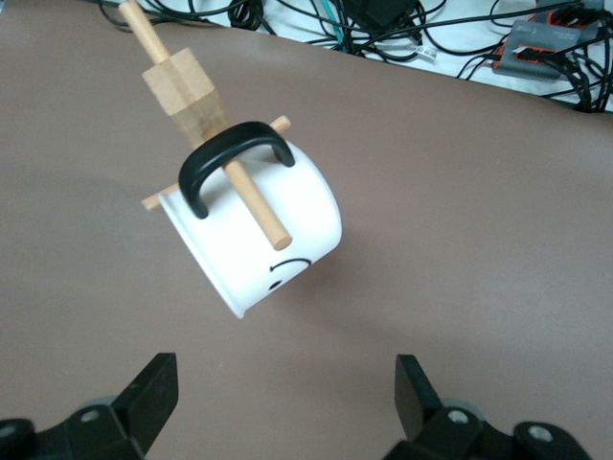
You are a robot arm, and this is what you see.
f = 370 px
Sliding a ruler held flat across the picture from its top edge downward, which of the white smiley cup or the black handle does the ruler reach first?
[A] the white smiley cup [B] the black handle
[B]
Cropping away the half of the image without the white smiley cup, which half would be kept, left or right?
[A] left [B] right
[A]
